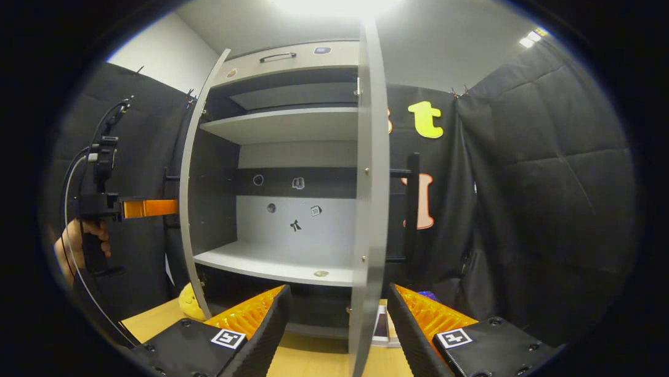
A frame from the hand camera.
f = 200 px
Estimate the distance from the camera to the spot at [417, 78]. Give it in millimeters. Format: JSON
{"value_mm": 935}
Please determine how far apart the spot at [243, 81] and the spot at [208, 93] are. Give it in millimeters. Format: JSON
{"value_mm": 132}
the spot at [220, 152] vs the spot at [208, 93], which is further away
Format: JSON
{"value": "spot at [220, 152]"}
